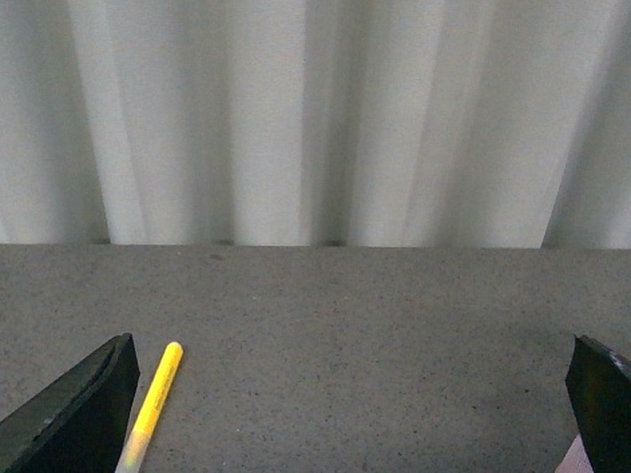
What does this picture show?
A yellow and white marker-like stick lies on a dark grey surface between two black gripper fingers, with a pale curtain behind and a bit of something pink at the lower right.
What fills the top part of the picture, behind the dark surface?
It is a pale grey-white curtain hanging in folds.
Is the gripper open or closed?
It is open.
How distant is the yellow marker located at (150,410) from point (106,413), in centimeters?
34.8cm
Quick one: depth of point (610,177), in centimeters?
64.9cm
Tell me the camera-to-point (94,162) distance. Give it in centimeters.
60.7cm
